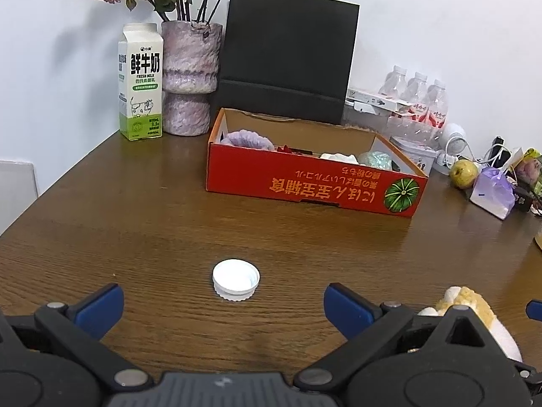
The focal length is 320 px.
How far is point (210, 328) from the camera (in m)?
0.234
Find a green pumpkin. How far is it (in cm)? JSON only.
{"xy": [402, 194], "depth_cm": 40.4}
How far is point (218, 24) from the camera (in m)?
0.535
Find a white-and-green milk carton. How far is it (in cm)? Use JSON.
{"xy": [140, 47], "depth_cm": 50.6}
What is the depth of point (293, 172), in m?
0.401
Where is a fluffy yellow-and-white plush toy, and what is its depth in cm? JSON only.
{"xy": [456, 295], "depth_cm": 20.3}
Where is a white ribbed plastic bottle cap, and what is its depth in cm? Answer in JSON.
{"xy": [236, 278], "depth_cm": 26.4}
